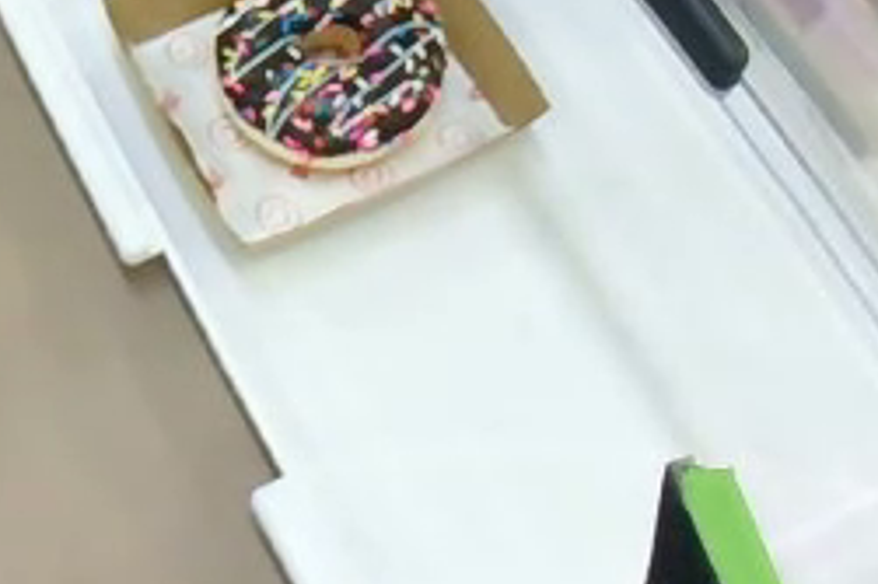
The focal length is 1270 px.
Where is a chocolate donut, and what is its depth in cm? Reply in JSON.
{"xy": [330, 47], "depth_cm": 50.4}
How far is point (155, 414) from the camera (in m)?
0.468
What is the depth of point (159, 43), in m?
0.527
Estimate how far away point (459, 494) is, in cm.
45.3
